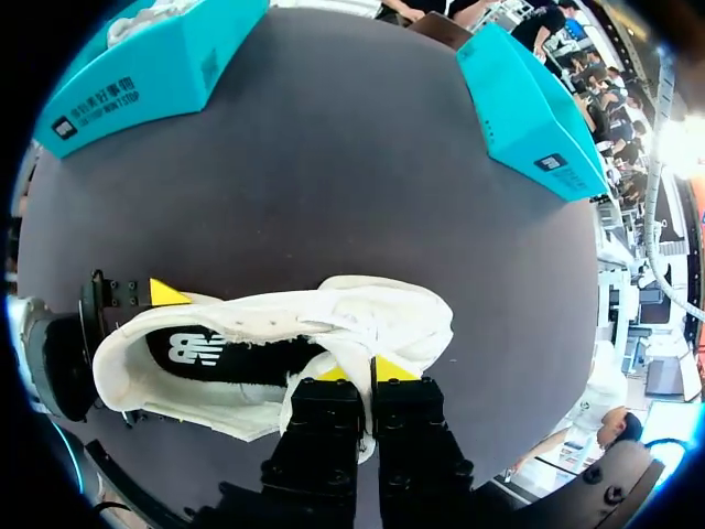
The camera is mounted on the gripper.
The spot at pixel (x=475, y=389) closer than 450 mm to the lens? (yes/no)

Yes.

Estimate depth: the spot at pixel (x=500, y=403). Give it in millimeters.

295 mm.

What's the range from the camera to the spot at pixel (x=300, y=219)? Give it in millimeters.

207 mm.

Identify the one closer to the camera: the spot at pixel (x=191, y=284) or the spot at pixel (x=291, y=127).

The spot at pixel (x=191, y=284).

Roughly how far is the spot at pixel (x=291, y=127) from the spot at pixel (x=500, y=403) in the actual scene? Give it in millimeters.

492 mm.

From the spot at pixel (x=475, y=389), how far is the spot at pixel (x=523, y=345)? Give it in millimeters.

127 mm.

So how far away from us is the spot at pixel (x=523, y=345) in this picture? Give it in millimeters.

315 mm.

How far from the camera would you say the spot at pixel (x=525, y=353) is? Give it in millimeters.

319 mm.

